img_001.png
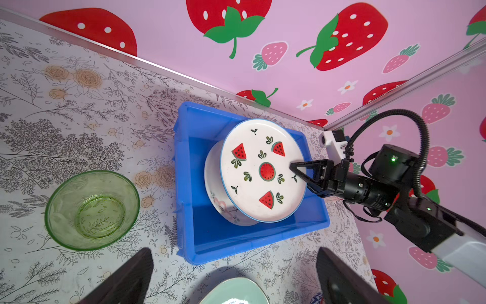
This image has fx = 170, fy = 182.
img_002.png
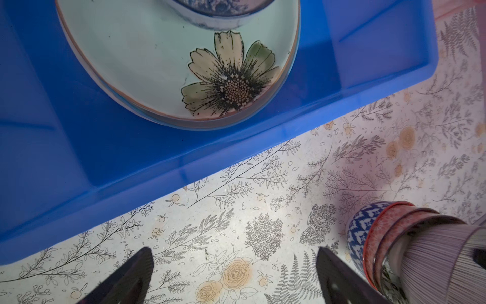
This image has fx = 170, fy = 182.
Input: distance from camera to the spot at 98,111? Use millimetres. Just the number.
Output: 168
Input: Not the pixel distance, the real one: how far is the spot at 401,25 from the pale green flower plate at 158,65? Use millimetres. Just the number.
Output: 240
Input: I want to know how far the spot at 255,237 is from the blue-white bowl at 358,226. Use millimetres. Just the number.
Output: 141
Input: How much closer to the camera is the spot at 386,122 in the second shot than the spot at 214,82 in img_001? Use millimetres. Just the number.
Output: 223
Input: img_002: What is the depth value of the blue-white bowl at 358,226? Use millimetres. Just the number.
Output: 233
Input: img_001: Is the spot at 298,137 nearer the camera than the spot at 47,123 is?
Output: No
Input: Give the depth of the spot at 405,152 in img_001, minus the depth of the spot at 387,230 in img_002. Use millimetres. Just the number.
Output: 107
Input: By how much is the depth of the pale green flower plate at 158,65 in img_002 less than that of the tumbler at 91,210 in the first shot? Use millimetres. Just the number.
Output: 110
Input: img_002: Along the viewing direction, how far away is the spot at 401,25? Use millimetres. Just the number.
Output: 171
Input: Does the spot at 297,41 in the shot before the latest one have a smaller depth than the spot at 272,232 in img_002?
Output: No
